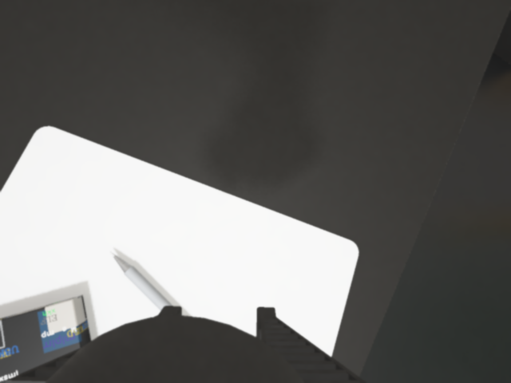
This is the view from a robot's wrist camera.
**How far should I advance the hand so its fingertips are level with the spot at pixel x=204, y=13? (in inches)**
7.8 in.

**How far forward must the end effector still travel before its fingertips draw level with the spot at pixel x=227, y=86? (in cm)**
18.2 cm.

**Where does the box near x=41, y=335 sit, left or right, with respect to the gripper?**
Left.

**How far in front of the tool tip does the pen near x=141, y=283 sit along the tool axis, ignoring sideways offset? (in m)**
0.110 m.

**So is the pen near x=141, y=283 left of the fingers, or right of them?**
Left.

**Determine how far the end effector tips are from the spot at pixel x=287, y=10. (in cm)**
36.0 cm.

